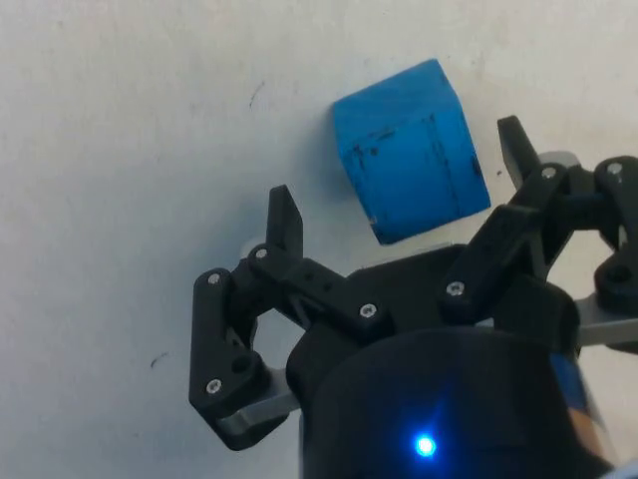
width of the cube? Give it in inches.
~1.9 inches.
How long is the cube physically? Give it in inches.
~2.7 inches.
